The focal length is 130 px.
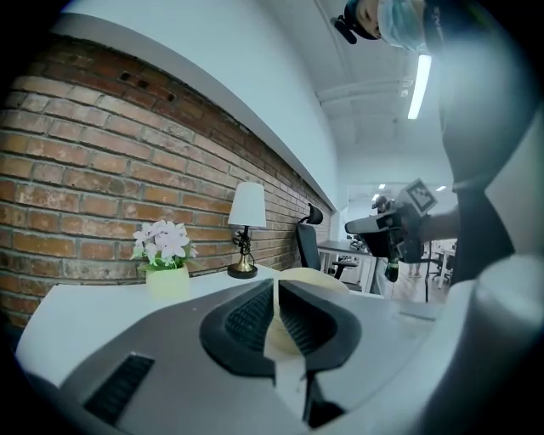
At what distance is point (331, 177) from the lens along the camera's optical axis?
6.439 ft

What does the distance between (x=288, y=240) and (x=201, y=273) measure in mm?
740

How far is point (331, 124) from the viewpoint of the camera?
2228 mm

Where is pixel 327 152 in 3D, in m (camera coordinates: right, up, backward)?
(0.839, 1.003, -1.791)

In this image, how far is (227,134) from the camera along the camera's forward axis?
518 mm

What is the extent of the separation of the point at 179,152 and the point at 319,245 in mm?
1773

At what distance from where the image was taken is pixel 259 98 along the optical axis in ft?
1.54

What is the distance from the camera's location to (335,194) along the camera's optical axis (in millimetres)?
2471

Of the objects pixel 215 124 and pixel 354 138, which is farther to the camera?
pixel 354 138

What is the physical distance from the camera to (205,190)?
18.17 inches

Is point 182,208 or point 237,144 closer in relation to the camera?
point 182,208

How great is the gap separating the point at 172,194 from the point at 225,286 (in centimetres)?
35.9

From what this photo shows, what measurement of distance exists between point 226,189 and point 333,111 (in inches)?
104.00

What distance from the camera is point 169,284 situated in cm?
26.4

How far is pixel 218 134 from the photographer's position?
1.569ft

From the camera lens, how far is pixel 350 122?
2.07 m

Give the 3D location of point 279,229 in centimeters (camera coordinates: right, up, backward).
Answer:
(4.0, -9.6, -93.1)

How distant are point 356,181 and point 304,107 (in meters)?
2.39

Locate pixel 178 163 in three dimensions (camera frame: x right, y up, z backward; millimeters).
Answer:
(-329, 184, -364)

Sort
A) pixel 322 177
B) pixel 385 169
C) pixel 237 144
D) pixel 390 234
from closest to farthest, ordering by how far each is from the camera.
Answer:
pixel 390 234 < pixel 237 144 < pixel 322 177 < pixel 385 169

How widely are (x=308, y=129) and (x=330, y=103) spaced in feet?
3.85

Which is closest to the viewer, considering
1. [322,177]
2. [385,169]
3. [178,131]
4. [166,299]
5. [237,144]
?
[166,299]

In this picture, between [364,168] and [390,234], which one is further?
[364,168]
